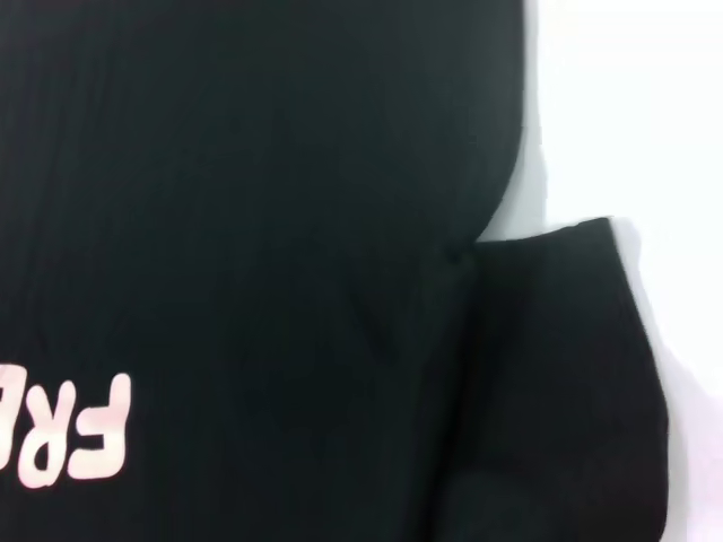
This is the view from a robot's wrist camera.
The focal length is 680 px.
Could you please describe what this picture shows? A black garment, which looks like a shirt with a short sleeve, lies on a white surface, with some pale pink lettering visible upside down near the left edge.
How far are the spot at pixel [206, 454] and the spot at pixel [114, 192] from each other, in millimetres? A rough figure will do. 161
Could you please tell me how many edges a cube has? A cube has 12 edges.
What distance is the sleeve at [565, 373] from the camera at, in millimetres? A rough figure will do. 234
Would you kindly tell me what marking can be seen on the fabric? Pale pink printed letters
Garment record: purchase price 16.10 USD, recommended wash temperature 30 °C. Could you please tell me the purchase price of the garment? 16.10 USD
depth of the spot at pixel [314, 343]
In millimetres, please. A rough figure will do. 284
